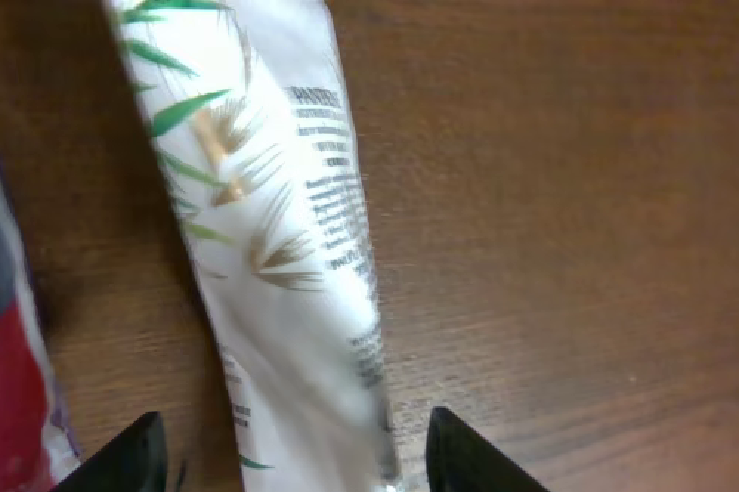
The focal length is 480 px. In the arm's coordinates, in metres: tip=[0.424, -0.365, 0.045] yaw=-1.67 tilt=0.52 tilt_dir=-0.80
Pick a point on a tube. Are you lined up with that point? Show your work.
Tube: at (231, 61)
Going straight down, the gripper lands at: (262, 397)
Error right in the picture ≈ -0.011 m
Error up in the picture ≈ 0.073 m
Picture right, in the arm's axes = (cos(yaw), sin(yaw)) = (cos(-1.67), sin(-1.67)) = (-0.099, -0.995)
Picture up, in the arm's axes = (-sin(yaw), cos(yaw)) = (0.995, -0.099)
Move = error right × picture right + error up × picture up = -0.011 × (-0.099, -0.995) + 0.073 × (0.995, -0.099) = (0.074, 0.004) m
New position = tip + move = (0.424, -0.365) + (0.074, 0.004) = (0.498, -0.361) m
Distance to move = √(0.074² + 0.004²) = 0.074 m
Lined up (within 0.02 m)? 0.074 ≥ 0.02, so no
